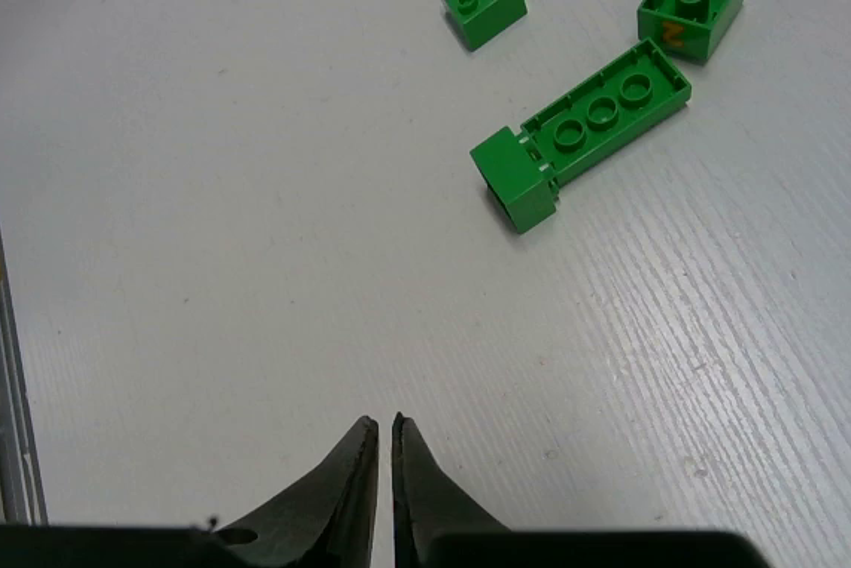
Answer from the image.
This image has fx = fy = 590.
**Question:** Distance the end effector must still advance to draw even with the long green lego at [640, 90] in centimetres?
**Answer:** 16.9cm.

